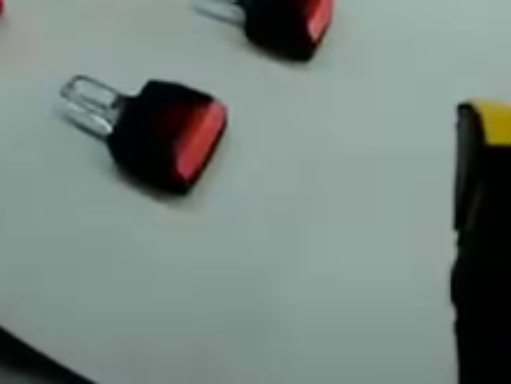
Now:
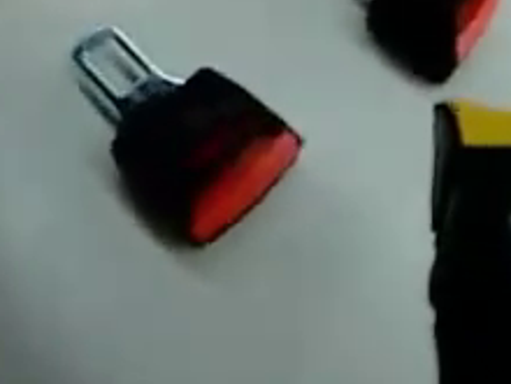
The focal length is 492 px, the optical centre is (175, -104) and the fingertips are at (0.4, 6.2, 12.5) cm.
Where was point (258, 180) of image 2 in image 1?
[209, 136]
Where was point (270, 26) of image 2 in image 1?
[182, 52]
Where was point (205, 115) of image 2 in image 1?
[161, 101]
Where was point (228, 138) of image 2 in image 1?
[180, 110]
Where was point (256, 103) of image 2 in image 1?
[191, 90]
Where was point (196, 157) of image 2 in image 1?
[164, 126]
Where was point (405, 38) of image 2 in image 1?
[274, 39]
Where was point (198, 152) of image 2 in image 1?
[164, 123]
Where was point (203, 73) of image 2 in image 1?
[150, 83]
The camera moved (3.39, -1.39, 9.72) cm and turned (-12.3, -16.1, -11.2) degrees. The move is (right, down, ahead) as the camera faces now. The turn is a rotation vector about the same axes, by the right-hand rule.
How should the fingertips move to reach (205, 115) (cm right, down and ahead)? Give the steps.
Match in image 1: (161, 101)
Lens distortion: significant, but it mostly cancels in the depth
Corrected for the turn = (161, 101) rotated by (12.3, 16.1, 11.2) degrees = (269, -4)
Parallax in y = -4 - 115 = -119 px
Pixels from centre = -4 - (-104) = 100 px
Depth = (focal length · move down - pixels from centre · move ahead) / parallax = (492 · (-1.39) - 100 · 9.72) / (-119) = (-683.88 - 972) / (-119) = -1655.88 / (-119) = 13.9 cm
Right of the camera ≈ 0.9 cm
Down from the camera ≈ 6.7 cm
Offset = (right, down, depth) - fingertips = (0.9, 6.7, 13.9) - (0.4, 6.2, 12.5) = (0.5, 0.5, 1.4) cm
Between the fingers? maybe
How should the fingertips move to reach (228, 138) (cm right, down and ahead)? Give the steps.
Match in image 1: (180, 110)
Lens distortion: significant, but it mostly cancels in the depth
Corrected for the turn = (180, 110) rotated by (12.3, 16.1, 11.2) degrees = (286, 8)
Parallax in y = 8 - 138 = -130 px
Pixels from centre = 8 - (-104) = 112 px
Depth = (focal length · move down - pixels from centre · move ahead) / parallax = (492 · (-1.39) - 112 · 9.72) / (-130) = (-683.88 - 1088.64) / (-130) = -1772.52 / (-130) = 13.6 cm
Right of the camera ≈ 1.6 cm
Down from the camera ≈ 7.3 cm
Offset = (right, down, depth) - fingertips = (1.6, 7.3, 13.6) - (0.4, 6.2, 12.5) = (1.2, 1.1, 1.1) cm
Between the fingers? maybe
